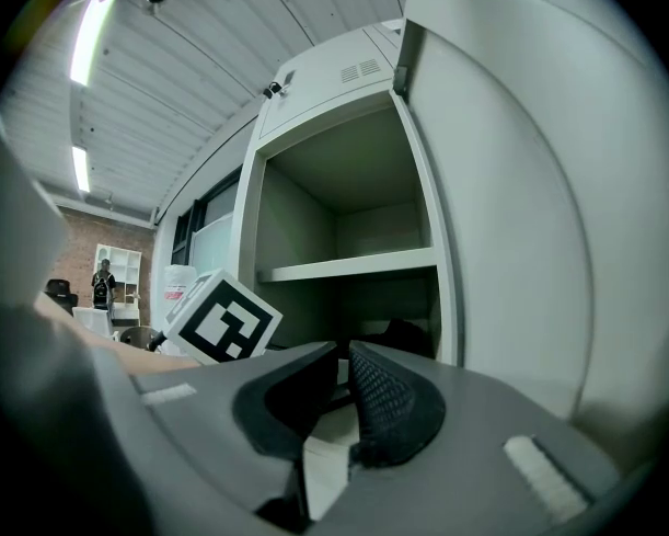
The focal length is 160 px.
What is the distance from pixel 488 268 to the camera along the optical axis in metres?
0.08

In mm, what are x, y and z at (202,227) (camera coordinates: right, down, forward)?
(-2119, -624, 2206)

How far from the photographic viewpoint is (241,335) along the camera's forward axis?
4.02 inches

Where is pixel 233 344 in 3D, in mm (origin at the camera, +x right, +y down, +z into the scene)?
(-68, 52, 97)

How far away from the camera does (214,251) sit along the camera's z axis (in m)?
1.79

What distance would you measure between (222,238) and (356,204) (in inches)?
72.13

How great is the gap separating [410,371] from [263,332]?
0.326 feet

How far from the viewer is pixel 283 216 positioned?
34.2 cm

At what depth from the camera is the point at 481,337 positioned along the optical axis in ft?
0.28

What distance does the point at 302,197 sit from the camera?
1.351ft

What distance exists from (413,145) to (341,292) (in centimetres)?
47.9

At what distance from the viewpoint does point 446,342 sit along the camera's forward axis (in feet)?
0.33

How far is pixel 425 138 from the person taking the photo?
0.400 ft

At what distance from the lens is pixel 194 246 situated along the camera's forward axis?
2.15 meters

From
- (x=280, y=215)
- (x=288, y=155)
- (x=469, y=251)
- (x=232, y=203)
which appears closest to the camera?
(x=469, y=251)

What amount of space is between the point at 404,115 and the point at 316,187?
12.13 inches

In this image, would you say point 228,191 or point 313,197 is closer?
point 313,197

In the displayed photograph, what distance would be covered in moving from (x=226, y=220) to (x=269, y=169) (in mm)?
1862

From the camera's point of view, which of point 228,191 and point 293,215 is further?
point 228,191

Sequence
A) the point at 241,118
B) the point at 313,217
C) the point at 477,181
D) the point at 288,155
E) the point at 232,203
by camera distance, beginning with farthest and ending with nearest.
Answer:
the point at 232,203, the point at 241,118, the point at 313,217, the point at 288,155, the point at 477,181

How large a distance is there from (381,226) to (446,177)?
1.388 ft

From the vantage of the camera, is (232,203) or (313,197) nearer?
(313,197)

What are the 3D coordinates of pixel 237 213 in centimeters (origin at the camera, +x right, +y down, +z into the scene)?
(-15.5, -8.5, 23.4)
